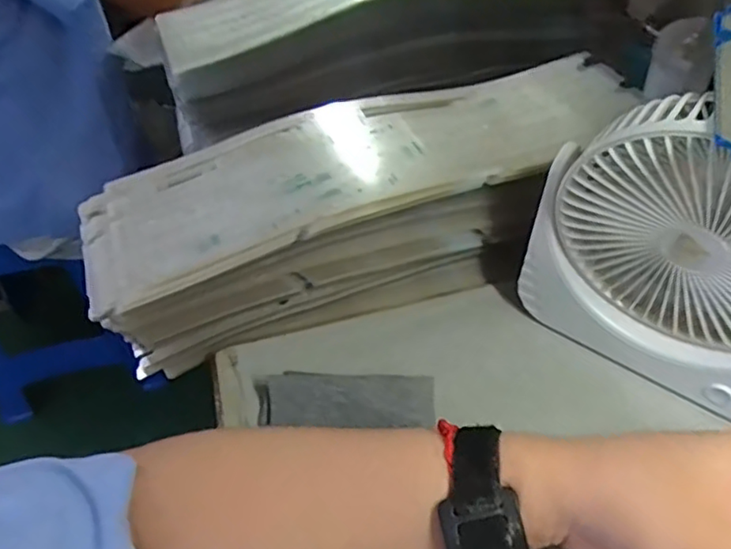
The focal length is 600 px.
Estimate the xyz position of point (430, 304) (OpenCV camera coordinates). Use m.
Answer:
(0.053, 0.025, 0.494)

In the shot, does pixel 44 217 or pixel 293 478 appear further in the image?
pixel 44 217

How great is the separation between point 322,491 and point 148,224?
23.7cm

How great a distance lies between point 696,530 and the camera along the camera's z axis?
0.771ft

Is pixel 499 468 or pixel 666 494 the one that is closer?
pixel 666 494

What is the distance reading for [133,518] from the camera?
0.986 feet

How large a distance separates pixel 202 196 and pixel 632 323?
12.53 inches

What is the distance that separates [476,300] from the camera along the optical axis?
0.490 metres

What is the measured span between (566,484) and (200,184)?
32.1 centimetres

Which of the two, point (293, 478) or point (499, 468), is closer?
point (499, 468)

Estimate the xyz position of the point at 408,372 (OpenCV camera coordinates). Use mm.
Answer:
(31, 70, 434)

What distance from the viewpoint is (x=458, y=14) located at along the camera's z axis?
0.572 metres

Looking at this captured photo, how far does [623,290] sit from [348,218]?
194 mm

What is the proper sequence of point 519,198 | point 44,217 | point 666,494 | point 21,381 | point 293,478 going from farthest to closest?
1. point 21,381
2. point 44,217
3. point 519,198
4. point 293,478
5. point 666,494

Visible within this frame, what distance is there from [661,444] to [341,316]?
0.273 m

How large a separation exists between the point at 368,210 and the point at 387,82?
0.233 metres

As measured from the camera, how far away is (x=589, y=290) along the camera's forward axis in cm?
42.7

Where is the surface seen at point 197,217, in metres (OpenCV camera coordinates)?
(-0.118, -0.040, 0.428)

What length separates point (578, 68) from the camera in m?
0.538

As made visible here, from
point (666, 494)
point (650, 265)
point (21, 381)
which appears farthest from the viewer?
point (21, 381)

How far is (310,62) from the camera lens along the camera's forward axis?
557 millimetres

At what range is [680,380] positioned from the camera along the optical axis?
40.9 cm

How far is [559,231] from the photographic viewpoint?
1.345 ft
